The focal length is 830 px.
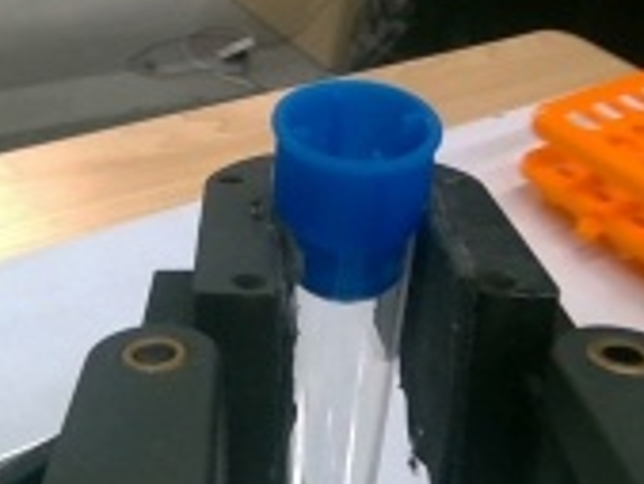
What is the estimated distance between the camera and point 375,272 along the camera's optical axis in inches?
3.76

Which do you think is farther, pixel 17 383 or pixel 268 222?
pixel 17 383

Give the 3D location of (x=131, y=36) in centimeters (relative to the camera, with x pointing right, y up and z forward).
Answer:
(-47.1, 50.7, 199.0)

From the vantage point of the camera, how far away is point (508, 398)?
3.23 inches

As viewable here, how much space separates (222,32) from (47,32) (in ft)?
1.428

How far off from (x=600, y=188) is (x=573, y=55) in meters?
0.267

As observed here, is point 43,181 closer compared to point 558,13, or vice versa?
point 43,181

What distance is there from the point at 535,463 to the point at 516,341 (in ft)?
0.041

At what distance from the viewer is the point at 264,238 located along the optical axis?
90mm

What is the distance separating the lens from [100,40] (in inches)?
76.89

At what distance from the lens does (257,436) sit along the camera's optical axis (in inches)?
3.24

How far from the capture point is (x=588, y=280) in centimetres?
38.6

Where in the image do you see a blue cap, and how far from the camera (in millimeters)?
(356, 181), 89 millimeters

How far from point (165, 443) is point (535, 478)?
39 mm

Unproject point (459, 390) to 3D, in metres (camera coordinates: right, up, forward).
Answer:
(0.013, -0.014, 0.082)

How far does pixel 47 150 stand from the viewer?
42.8 cm

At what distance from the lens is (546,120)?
15.83 inches

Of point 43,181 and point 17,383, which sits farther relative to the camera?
point 43,181
